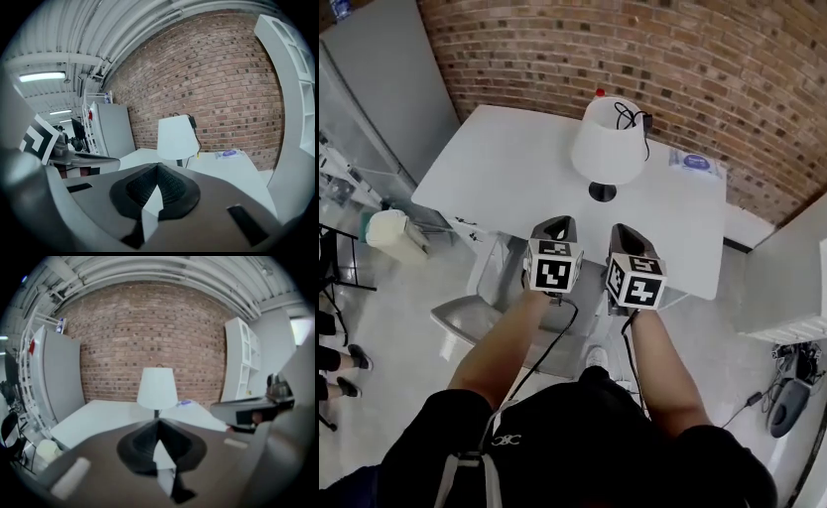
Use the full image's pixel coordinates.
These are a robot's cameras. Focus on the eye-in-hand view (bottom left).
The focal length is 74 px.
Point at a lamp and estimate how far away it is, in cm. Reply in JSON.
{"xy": [157, 387], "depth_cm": 30.6}
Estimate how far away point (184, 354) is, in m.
0.838
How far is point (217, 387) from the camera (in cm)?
97.5
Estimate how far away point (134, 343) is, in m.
0.763
